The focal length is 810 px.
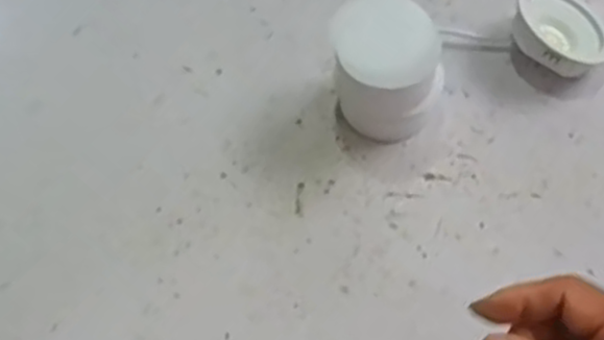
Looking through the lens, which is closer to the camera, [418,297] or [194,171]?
[418,297]

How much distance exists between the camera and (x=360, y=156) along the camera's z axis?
1.682 ft

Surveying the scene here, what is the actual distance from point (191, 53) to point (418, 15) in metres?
0.177

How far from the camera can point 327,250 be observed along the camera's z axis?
482mm

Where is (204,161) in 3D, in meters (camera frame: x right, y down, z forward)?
(-0.060, -0.006, 0.520)

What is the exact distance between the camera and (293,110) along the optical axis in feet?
1.752

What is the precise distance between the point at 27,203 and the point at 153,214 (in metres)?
0.077

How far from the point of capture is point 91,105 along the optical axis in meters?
0.547

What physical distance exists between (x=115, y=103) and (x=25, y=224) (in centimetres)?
9.5

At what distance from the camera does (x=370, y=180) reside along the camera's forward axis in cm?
50.3

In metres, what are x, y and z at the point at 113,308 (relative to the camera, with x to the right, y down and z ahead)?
(-0.105, 0.077, 0.477)

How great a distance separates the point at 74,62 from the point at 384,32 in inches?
8.95

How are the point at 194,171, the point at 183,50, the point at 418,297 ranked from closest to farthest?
the point at 418,297, the point at 194,171, the point at 183,50

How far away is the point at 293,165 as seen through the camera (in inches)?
20.19

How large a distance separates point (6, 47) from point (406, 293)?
0.323m

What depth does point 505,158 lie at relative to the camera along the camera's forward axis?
0.501m

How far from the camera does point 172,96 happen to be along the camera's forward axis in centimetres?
54.8

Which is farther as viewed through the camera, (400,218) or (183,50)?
(183,50)

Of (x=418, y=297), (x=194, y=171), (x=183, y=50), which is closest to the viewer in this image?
(x=418, y=297)

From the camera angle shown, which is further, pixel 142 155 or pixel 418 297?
pixel 142 155

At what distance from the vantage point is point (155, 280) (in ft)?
1.582

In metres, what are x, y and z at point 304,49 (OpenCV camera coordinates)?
(0.002, -0.083, 0.557)

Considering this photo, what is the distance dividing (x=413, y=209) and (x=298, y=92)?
0.114 metres
